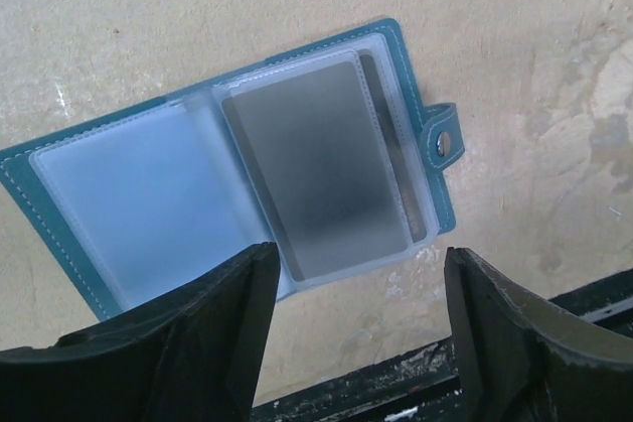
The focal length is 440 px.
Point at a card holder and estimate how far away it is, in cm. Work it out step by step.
Pixel: (152, 190)
Endpoints: (53, 255), (457, 117)
Span in pixels = √((457 − 53)² + (255 − 117)²) = 427 px
True span ≈ 16.0 cm
Depth = focal length × true span ÷ span in pixels = 440 × 16.0 ÷ 427 = 16.5 cm
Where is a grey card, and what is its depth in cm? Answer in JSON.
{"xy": [318, 171], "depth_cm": 18.0}
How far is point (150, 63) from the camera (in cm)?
16.9
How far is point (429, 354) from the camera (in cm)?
24.2
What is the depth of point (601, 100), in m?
0.226
